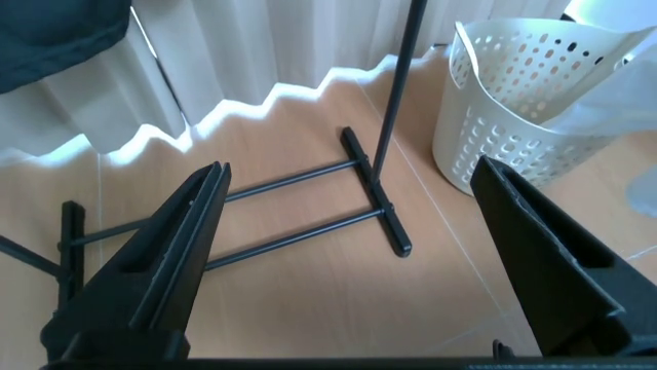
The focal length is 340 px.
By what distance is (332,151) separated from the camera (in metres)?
0.97

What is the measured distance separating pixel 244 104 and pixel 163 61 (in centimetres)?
30.5

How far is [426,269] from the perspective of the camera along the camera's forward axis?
786 mm

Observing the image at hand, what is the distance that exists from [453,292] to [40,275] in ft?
3.14

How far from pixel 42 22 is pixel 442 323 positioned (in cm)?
79.0

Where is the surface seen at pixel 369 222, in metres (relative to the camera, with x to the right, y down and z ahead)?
(0.113, 0.093, 0.851)

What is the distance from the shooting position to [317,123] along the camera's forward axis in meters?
1.03

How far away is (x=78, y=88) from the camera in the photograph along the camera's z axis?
30.60 inches

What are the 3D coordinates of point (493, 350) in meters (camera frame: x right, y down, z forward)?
(0.349, 0.341, 0.687)

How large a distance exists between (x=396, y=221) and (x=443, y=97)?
1.017 ft

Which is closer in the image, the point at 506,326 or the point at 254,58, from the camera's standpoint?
the point at 506,326

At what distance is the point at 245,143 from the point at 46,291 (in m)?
0.59

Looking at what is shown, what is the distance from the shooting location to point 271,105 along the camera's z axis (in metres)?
1.07

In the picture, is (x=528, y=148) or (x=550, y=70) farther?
(x=550, y=70)

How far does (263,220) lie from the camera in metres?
0.85

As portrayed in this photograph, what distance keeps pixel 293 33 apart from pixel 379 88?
34.7cm

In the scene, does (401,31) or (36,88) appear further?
(401,31)

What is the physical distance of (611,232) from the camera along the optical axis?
32.74 inches

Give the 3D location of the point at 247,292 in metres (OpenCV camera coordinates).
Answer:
(-0.172, 0.241, 0.758)

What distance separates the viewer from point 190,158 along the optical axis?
37.69 inches

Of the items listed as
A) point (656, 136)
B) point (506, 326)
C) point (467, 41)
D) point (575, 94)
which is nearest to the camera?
point (467, 41)

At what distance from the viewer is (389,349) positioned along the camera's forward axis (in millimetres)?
693

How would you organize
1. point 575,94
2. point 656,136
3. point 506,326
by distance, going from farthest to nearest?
point 656,136 → point 575,94 → point 506,326
